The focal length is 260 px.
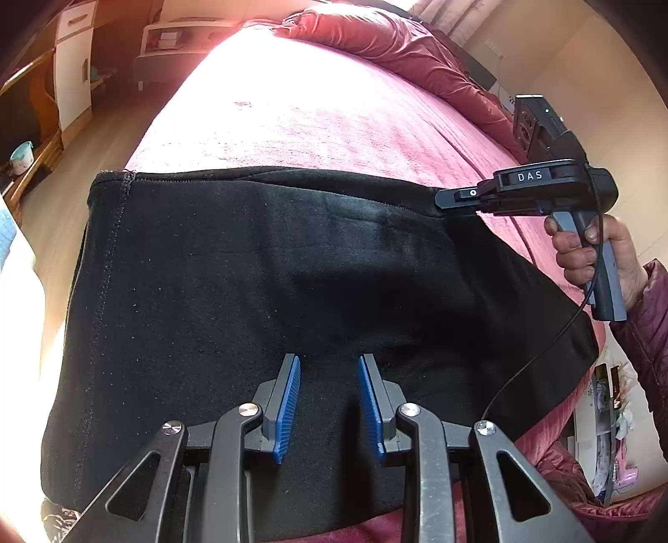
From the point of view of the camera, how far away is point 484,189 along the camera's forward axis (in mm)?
167

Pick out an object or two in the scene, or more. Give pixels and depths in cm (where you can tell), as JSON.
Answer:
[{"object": "red quilt", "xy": [400, 54]}, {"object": "pink bed", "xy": [317, 121], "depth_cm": 26.1}]

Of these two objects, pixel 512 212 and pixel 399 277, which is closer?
pixel 399 277

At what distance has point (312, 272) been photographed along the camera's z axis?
15.3 cm

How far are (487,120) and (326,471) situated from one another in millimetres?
1479

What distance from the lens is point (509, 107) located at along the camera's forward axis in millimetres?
1405

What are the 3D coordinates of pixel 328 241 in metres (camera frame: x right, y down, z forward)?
(0.000, -0.034, 0.169)

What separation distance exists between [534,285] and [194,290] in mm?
364

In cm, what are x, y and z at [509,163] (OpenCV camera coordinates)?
(76.9, -54.4, 78.5)

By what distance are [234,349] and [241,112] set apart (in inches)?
10.54

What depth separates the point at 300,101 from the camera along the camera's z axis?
280 millimetres

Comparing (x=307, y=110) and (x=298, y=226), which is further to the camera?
(x=307, y=110)

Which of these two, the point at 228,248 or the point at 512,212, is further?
the point at 512,212

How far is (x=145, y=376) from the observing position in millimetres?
97

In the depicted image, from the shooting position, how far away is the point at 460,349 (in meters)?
0.17

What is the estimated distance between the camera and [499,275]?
0.731 feet

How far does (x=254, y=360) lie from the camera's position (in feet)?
0.40

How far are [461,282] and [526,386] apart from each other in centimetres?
14.8
